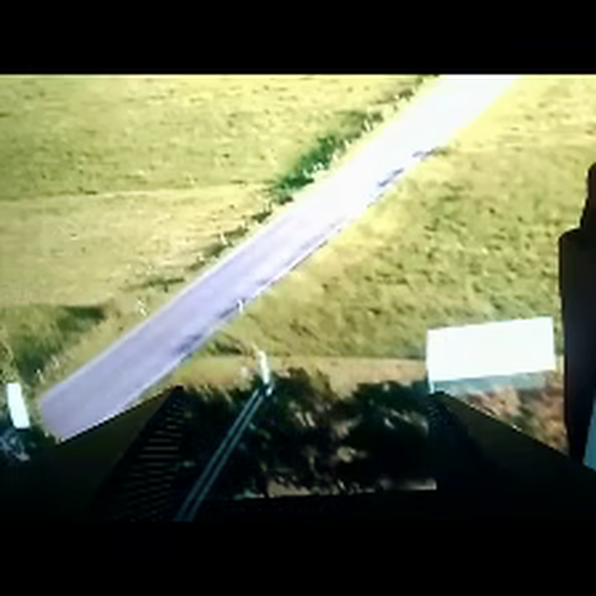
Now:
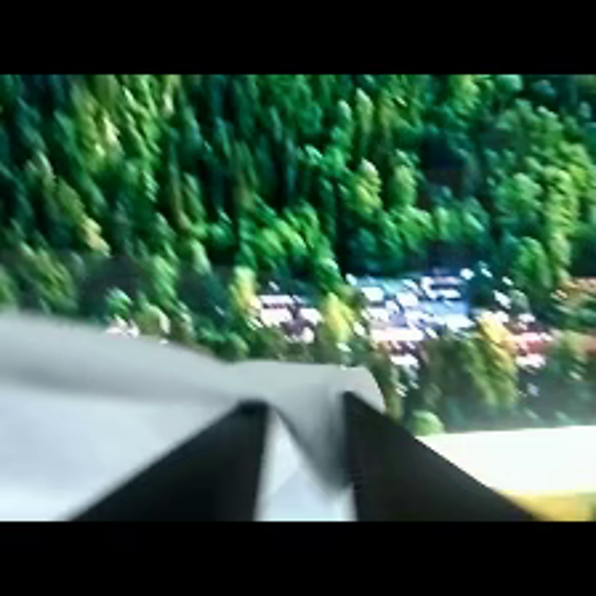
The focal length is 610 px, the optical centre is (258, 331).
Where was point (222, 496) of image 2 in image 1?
on the gripper
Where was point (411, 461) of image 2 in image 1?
on the gripper
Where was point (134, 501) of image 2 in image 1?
on the gripper
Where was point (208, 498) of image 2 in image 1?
on the gripper
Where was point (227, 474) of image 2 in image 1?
on the gripper
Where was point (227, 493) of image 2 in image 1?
on the gripper
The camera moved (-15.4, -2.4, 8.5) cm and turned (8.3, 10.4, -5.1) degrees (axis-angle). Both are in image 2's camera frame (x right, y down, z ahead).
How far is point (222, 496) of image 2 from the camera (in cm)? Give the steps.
In image 1: it moves with the camera, so can't triangulate
Depth ≈ 12.1 cm
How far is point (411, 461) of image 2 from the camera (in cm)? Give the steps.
In image 1: it moves with the camera, so can't triangulate
Depth ≈ 12.6 cm
